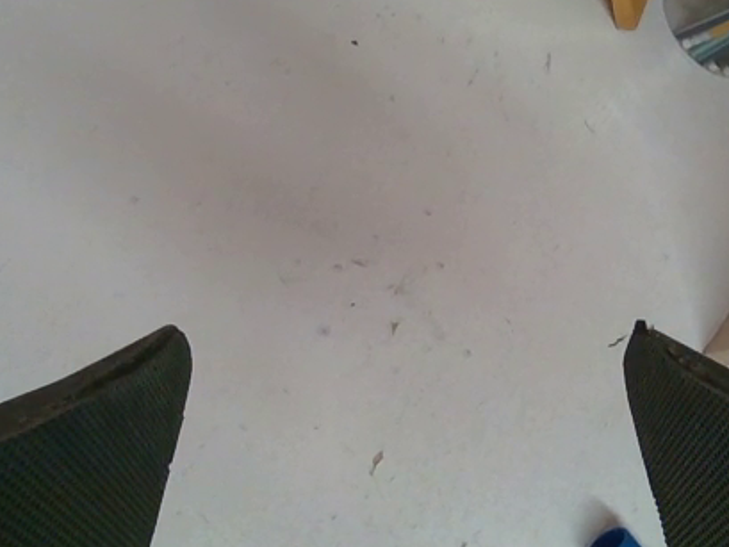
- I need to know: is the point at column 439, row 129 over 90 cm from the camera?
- No.
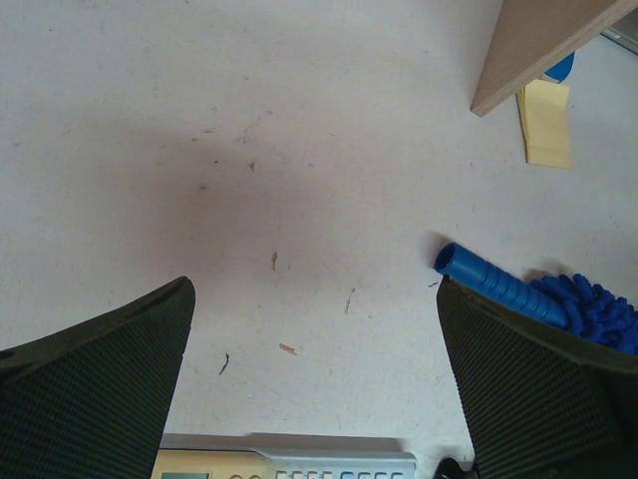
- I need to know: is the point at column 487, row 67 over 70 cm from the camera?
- No.
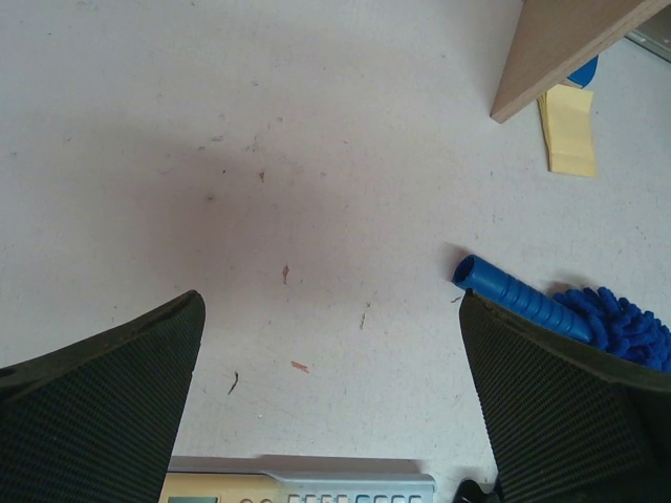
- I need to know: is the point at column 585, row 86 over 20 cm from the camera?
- Yes.
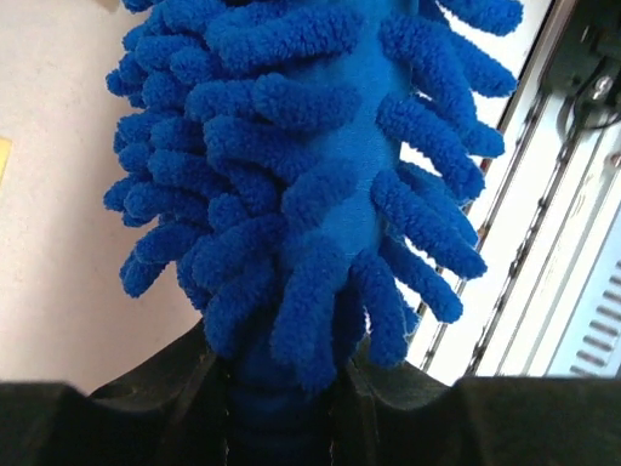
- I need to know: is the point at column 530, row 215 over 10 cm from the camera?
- Yes.
